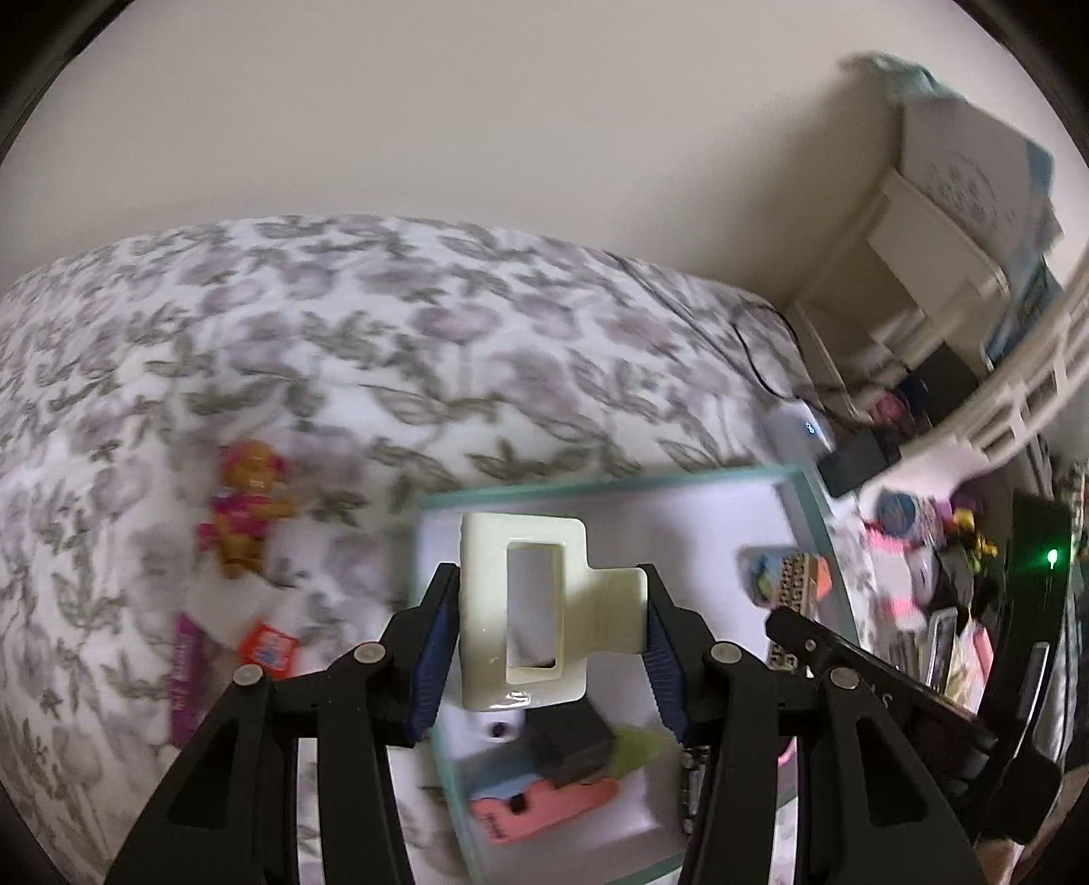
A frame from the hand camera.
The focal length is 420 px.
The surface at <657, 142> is 0.134 m above the bed.
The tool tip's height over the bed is 0.101 m.
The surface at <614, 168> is 0.088 m above the bed.
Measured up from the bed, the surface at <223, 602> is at 0.026 m.
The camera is 0.228 m above the bed.
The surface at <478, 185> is 0.037 m above the bed.
